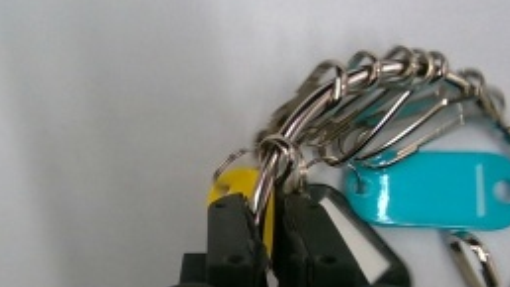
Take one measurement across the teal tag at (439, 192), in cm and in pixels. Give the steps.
True size ≈ 2.0 cm
Edges: (439, 153), (439, 226)
Apparent size = 226 - 153 = 73 px
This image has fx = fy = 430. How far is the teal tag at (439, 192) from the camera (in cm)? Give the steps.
Depth = focal length · true size / apparent size = 430 · 2.0 / 73 = 11.8 cm
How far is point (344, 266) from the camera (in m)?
0.078
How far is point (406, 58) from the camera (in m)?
0.120
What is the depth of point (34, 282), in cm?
14.9
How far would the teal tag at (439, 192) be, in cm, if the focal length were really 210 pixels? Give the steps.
Depth = focal length · true size / apparent size = 210 · 2.0 / 73 = 5.8 cm
